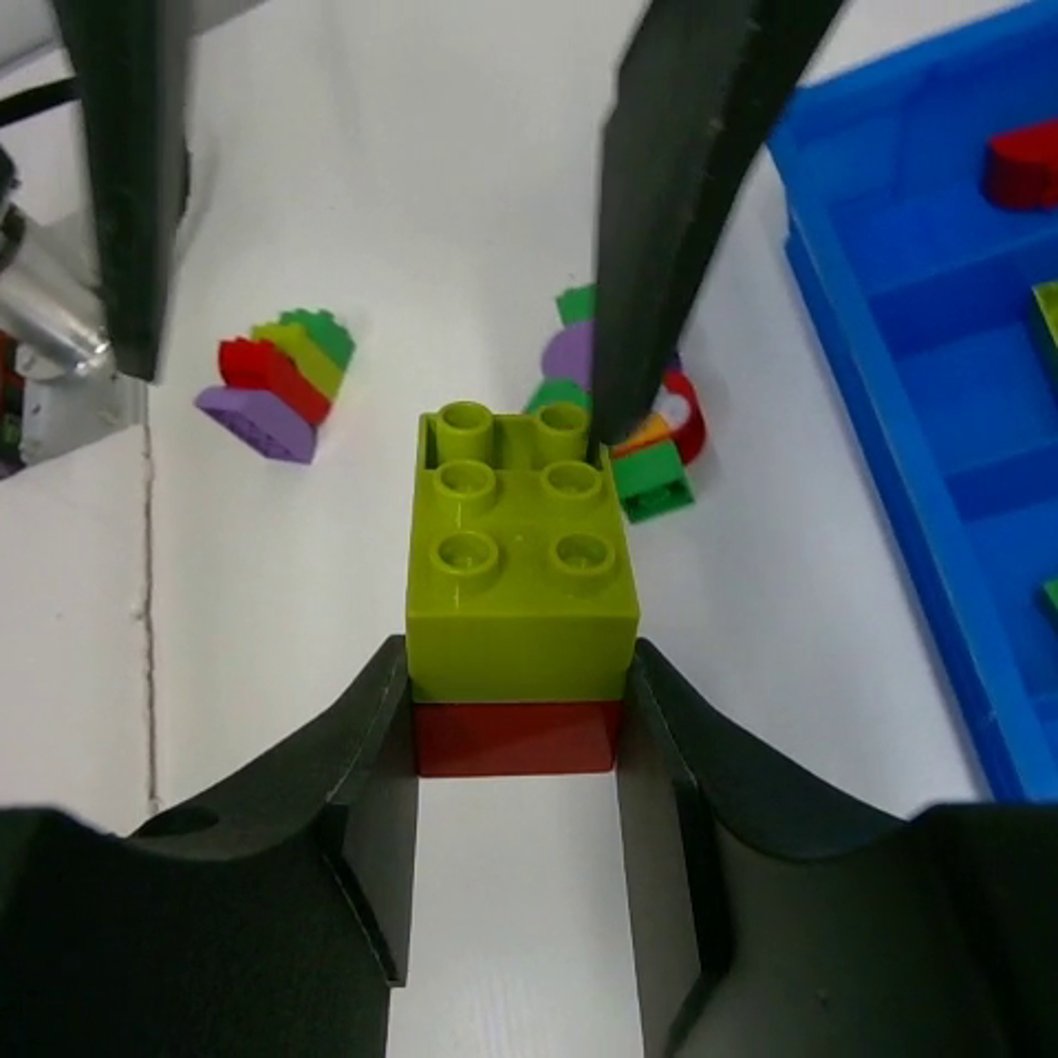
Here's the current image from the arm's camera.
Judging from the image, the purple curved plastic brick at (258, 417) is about 62 mm long.
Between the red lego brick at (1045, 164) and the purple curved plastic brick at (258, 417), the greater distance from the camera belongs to the purple curved plastic brick.
